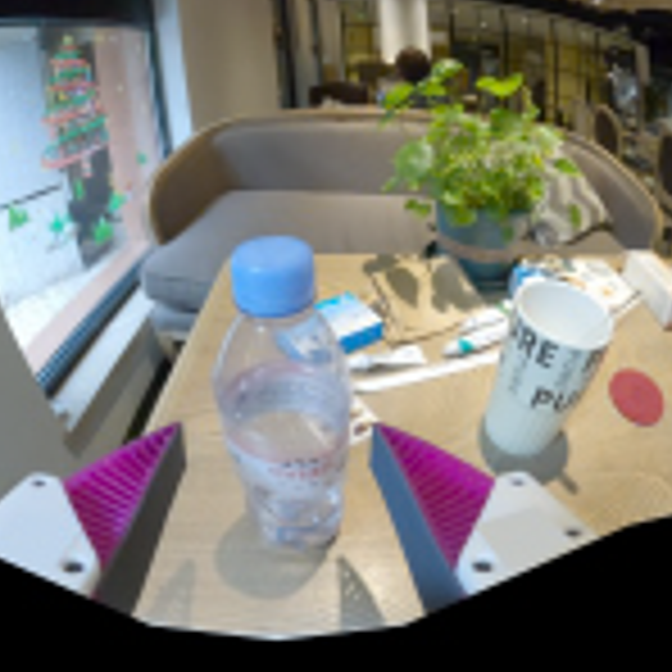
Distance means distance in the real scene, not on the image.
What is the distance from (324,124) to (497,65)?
17.052ft

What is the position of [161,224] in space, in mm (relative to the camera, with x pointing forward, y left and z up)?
(1063, 516, 324)

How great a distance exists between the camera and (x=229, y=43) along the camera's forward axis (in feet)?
5.737

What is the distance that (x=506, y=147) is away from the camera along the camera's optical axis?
0.411m

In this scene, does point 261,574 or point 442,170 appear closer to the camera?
point 261,574

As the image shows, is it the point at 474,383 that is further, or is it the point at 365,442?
the point at 474,383

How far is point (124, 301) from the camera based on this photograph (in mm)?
1263

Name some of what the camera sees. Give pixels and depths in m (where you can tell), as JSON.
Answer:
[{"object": "blue cap", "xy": [274, 274], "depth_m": 0.137}, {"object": "clear plastic bottle", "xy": [283, 410]}, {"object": "large window", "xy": [61, 93]}, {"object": "leafy green plant", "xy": [483, 156], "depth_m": 0.417}, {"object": "grey sofa", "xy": [306, 192], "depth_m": 1.405}, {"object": "blue pot", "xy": [488, 238], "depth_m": 0.482}]

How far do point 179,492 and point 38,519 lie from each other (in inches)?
9.45

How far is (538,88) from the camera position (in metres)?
4.596

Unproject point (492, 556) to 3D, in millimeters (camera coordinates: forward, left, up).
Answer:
(74, -37, -51)

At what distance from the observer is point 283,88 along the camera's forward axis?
3.391 meters

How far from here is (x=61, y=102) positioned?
78.0cm

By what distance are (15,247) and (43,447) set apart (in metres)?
0.499

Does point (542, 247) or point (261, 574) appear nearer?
point (261, 574)

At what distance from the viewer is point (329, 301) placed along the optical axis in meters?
0.464

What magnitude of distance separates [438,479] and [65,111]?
4.151 feet

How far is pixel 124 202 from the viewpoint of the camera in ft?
4.048
